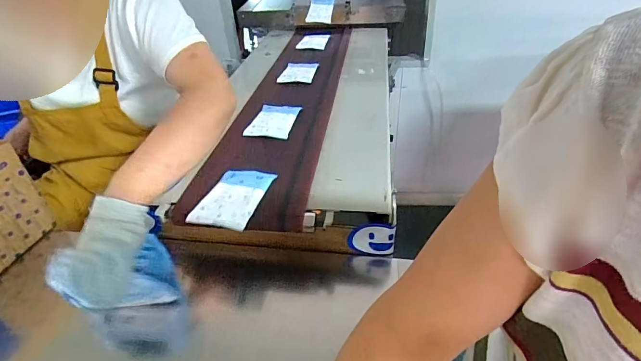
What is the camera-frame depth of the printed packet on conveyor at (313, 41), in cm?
121.0
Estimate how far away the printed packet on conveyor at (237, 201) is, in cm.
56.2
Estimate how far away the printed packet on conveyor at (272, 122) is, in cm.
76.1
